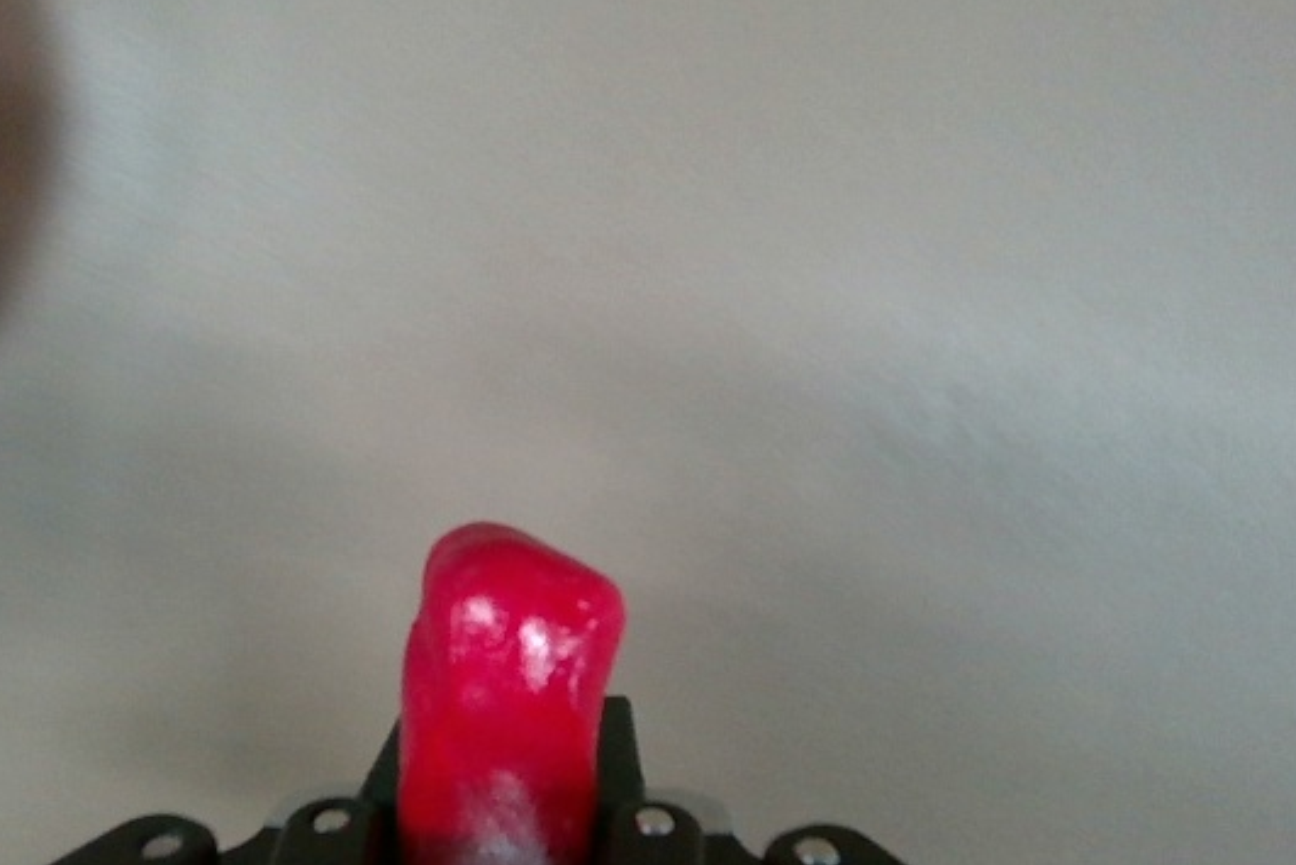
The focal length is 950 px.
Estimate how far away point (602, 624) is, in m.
0.114
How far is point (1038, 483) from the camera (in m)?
0.277
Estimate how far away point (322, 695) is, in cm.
27.4
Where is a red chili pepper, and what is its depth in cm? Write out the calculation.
Position in the image: (500, 749)
Edge pixels: (400, 754), (596, 782)
Size in the image = sqrt((596 - 400)^2 + (782 - 754)^2) = 198 px
Physical size ≈ 2.5 cm
Distance = focal length * physical size / size in the image = 950 * 2.5 / 198 = 12.0 cm
